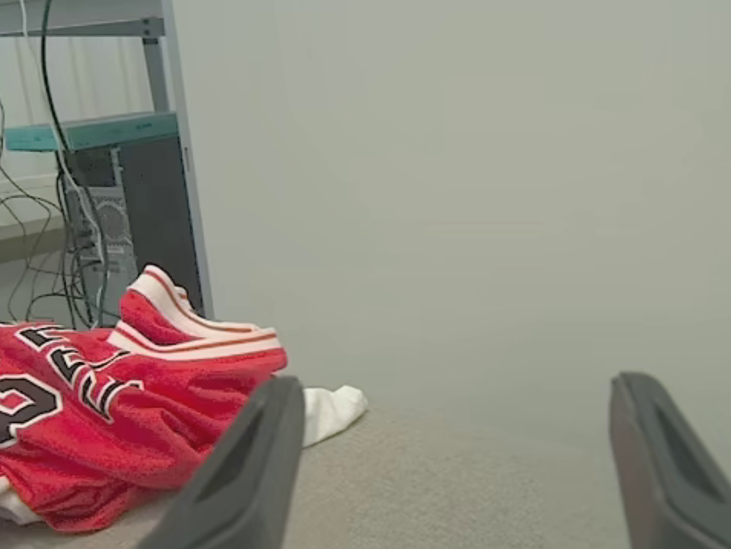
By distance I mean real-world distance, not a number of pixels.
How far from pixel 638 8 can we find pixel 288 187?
1.696ft

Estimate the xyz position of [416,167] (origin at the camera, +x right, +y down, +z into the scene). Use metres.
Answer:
(0.060, -0.123, 0.891)

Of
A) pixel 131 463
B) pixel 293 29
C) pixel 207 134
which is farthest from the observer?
pixel 207 134

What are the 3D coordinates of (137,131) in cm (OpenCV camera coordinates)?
(-51.3, -32.2, 181.0)

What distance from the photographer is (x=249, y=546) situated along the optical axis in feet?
0.262

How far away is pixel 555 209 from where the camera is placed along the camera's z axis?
2.554 ft

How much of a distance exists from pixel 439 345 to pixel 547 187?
255mm

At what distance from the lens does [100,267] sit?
6.617ft

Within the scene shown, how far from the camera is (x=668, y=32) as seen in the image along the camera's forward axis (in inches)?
26.19

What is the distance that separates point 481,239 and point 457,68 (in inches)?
7.32

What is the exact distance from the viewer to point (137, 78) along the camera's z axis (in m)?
2.654

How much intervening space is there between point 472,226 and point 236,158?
15.70 inches

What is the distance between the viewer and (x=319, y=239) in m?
1.028

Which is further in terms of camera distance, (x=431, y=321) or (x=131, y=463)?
(x=431, y=321)

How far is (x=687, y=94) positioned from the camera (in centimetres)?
66.4

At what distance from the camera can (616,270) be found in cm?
74.7

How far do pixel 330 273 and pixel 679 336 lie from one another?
477 mm

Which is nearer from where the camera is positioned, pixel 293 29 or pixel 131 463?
pixel 131 463

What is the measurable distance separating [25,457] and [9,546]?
0.048 metres

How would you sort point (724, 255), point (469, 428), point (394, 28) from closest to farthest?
point (469, 428) → point (724, 255) → point (394, 28)

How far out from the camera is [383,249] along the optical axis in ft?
3.133

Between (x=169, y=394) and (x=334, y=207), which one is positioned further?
(x=334, y=207)

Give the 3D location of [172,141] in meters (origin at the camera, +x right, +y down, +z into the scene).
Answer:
(-0.488, -0.335, 2.027)
